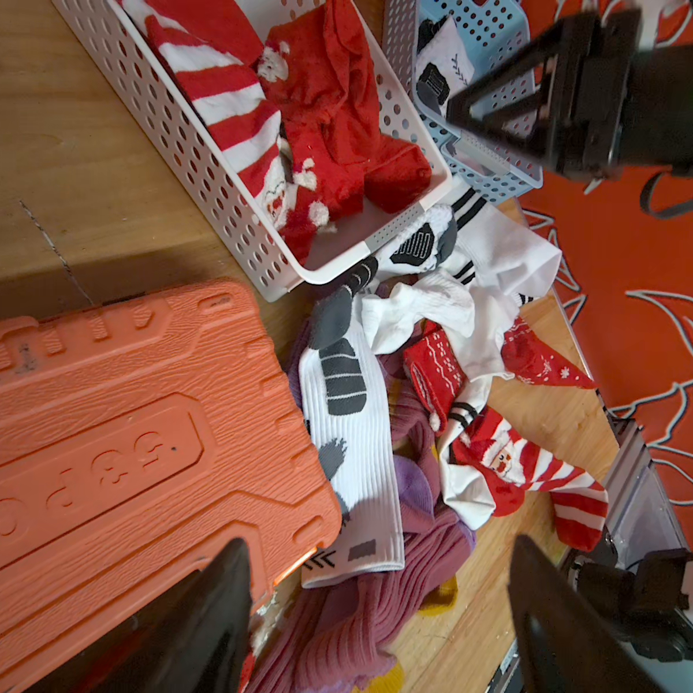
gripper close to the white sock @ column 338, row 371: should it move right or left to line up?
Left.

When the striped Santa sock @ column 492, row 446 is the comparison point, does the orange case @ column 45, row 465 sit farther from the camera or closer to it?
Closer.

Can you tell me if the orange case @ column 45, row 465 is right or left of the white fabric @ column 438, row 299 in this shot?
Left.

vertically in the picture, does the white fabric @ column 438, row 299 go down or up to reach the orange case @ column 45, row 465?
Down.

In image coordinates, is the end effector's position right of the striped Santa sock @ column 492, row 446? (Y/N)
N.

